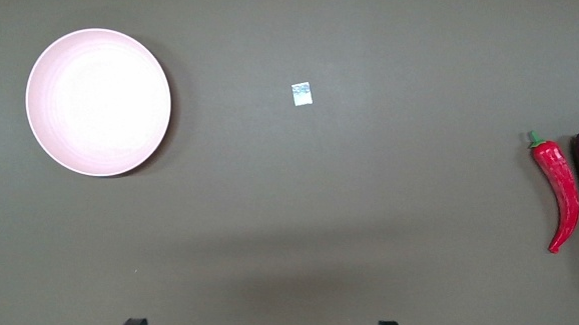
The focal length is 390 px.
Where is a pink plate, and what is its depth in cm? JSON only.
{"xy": [98, 102], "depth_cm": 54.0}
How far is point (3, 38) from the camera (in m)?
0.544
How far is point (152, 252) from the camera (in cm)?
56.2
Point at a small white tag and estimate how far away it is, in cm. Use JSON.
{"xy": [302, 94], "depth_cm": 54.2}
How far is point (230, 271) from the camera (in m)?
0.562
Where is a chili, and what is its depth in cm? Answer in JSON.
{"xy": [558, 192], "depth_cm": 53.0}
